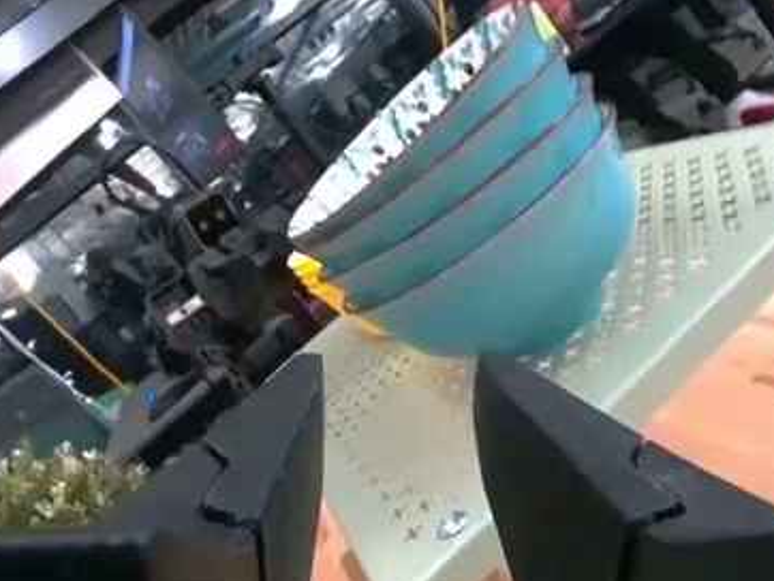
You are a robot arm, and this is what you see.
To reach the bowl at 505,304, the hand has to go right.
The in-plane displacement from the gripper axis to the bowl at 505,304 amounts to 4.1cm to the right and 3.3cm down.
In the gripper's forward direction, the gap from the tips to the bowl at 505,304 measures 10.3cm.
